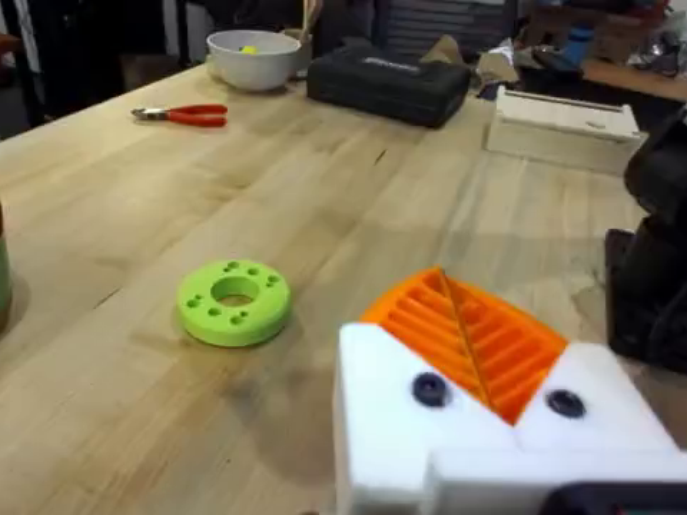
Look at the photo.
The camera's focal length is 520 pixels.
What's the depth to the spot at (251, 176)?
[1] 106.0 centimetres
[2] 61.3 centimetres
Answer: [2]
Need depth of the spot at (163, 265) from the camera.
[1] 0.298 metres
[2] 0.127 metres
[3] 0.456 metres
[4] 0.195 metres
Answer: [3]
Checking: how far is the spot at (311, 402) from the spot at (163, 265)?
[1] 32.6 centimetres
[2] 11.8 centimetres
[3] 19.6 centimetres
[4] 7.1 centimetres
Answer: [3]
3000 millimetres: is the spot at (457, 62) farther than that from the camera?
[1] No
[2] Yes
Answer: [1]
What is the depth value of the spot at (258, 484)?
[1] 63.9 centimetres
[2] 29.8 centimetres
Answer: [2]
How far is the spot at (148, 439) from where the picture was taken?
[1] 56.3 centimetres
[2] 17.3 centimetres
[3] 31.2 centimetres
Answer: [3]
